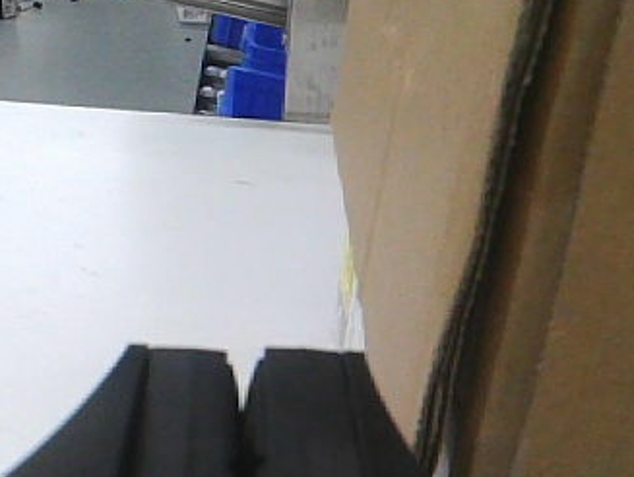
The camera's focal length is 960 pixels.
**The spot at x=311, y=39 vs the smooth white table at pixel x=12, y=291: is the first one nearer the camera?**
No

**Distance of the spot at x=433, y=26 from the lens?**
21.6 centimeters

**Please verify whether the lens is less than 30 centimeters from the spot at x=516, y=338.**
Yes

